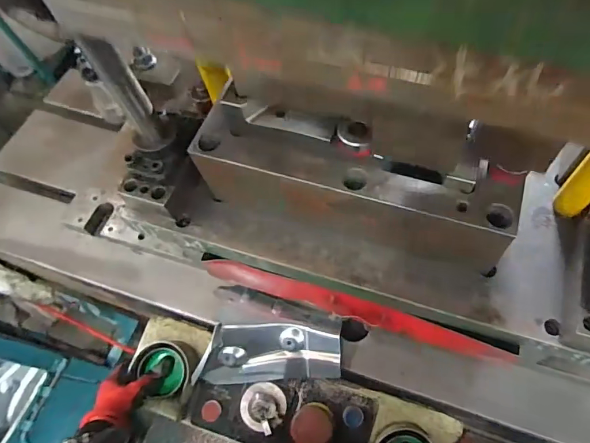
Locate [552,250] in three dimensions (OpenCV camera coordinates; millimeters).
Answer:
(335, 38, 498)

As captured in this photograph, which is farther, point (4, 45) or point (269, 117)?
point (4, 45)

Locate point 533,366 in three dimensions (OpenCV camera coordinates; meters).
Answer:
(0.327, 0.198, 0.521)

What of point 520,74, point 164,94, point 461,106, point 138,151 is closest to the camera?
point 520,74

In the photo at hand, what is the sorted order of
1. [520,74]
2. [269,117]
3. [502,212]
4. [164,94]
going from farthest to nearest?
1. [164,94]
2. [269,117]
3. [502,212]
4. [520,74]

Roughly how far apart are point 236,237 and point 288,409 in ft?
0.875

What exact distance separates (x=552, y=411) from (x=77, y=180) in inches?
35.62

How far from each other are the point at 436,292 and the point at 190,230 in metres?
0.337

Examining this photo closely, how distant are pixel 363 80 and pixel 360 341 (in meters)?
0.447

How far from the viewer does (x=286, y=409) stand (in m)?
0.599

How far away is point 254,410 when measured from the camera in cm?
58.8

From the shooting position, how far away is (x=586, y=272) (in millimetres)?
427

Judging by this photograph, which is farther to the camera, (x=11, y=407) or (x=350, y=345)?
(x=11, y=407)

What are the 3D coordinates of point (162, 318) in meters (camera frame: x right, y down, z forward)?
(-0.207, 0.157, 0.682)

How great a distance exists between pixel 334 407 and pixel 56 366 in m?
0.632

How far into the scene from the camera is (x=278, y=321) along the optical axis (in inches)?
23.72

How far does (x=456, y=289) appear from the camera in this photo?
487 millimetres

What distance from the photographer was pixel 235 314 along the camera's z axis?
1.982ft

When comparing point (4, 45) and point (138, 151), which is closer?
point (138, 151)

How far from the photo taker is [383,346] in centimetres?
58.3

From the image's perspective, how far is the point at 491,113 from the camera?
0.231 metres

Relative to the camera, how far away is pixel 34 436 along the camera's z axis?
2.891 ft

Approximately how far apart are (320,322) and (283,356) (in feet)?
0.241
